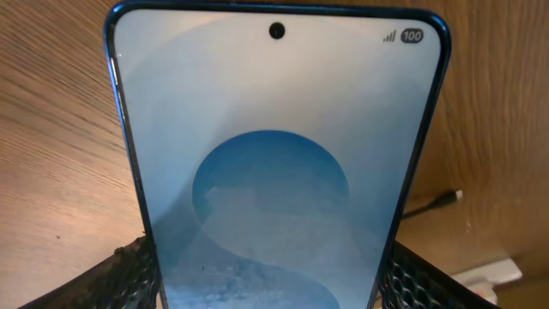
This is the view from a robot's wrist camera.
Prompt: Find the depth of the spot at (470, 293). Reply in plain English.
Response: From the viewpoint of this photo, the spot at (470, 293) is 6.3 cm away.

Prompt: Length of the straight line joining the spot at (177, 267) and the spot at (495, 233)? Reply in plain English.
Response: The spot at (495, 233) lies at a distance from the spot at (177, 267) of about 43.9 cm.

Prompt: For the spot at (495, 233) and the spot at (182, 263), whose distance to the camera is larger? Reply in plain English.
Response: In terms of distance to the camera, between the spot at (495, 233) and the spot at (182, 263) the larger belongs to the spot at (495, 233).

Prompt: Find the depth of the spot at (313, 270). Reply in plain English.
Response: In this image, the depth of the spot at (313, 270) is roughly 9.1 cm.

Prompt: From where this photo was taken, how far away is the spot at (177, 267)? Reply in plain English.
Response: Relative to the camera, the spot at (177, 267) sits at a depth of 9.1 cm.

